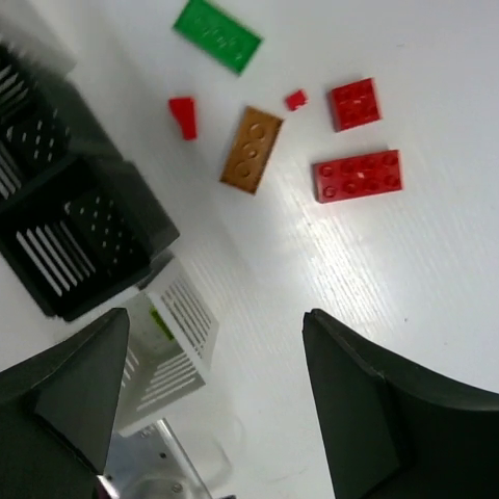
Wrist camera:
Give the horizontal direction the black slotted plastic bin at pixel (x=82, y=234) has to move in to be centred in the image.
right
I need the green brick at pixel (x=202, y=23) at the black slotted plastic bin at pixel (x=82, y=234). Do I move it left or right in the picture?
left
Which direction, right or left, gets the black slotted plastic bin at pixel (x=82, y=234) over to the red plastic brick at pixel (x=371, y=174)?
right
To get to the orange-brown plastic brick at pixel (x=260, y=127) in this view, which way must the black slotted plastic bin at pixel (x=82, y=234) slide, left or right?
right
The green brick at pixel (x=202, y=23) won't move. To reach it, does the red plastic brick at pixel (x=371, y=174) go up or down in the image?
up
As the frame is displayed, does the green brick at pixel (x=202, y=23) sit down or up from the black slotted plastic bin at pixel (x=82, y=234)?
up
Which vertical direction in the frame gets the black slotted plastic bin at pixel (x=82, y=234) over to the orange-brown plastic brick at pixel (x=260, y=127)?
up
